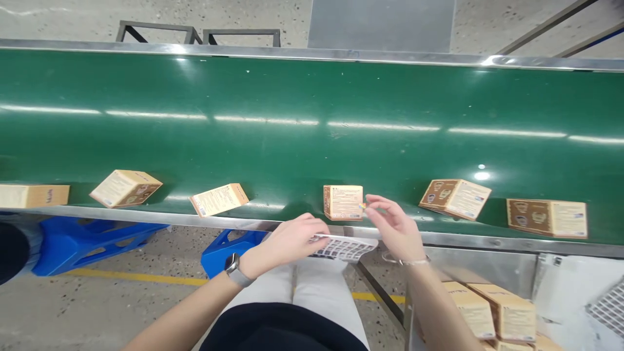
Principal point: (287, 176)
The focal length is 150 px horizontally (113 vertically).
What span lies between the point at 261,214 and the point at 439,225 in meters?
0.480

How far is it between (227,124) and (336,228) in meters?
0.504

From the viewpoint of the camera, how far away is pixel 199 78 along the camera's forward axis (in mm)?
444

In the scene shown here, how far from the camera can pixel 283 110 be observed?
43.0 cm

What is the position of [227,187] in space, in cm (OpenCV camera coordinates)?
(-14.0, 3.3, 35.4)

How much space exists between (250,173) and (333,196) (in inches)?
9.24

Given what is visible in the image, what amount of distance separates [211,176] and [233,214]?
0.511 ft

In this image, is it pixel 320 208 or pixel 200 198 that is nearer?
pixel 200 198

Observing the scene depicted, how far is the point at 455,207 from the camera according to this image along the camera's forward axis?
0.342 m

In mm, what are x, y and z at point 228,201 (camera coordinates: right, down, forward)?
(-137, 75, 353)

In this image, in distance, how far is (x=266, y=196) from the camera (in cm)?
41.9

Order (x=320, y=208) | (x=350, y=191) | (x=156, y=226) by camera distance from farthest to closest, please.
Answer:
(x=156, y=226) → (x=320, y=208) → (x=350, y=191)

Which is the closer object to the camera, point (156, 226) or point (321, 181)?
point (321, 181)

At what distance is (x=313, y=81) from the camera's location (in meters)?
0.429

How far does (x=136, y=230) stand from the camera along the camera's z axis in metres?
1.178

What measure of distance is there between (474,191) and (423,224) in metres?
0.155

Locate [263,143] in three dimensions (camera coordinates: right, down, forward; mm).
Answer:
(-69, -124, 428)

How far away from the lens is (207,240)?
1.196 m

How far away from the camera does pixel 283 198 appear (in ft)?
1.379

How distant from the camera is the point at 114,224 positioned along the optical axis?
48.92 inches

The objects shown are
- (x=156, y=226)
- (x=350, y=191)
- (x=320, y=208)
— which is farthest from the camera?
(x=156, y=226)

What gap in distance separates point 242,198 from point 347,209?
0.826ft

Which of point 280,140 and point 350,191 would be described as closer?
point 350,191
